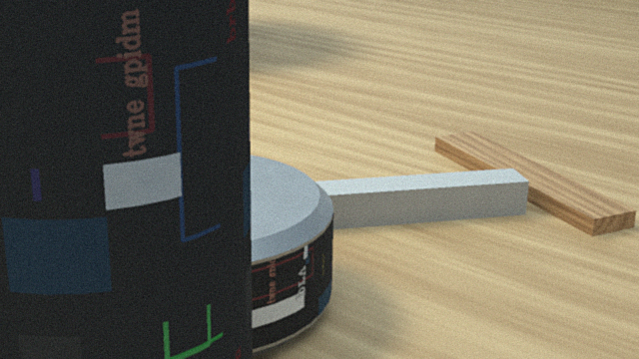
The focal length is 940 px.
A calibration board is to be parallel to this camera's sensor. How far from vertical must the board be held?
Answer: 21°.
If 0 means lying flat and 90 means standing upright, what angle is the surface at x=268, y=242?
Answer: 44°.
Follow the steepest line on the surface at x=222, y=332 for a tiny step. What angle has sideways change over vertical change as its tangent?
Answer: 0°.
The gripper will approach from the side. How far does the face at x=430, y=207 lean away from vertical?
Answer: 0°.
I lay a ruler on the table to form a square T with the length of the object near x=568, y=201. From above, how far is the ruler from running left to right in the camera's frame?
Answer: 27°.
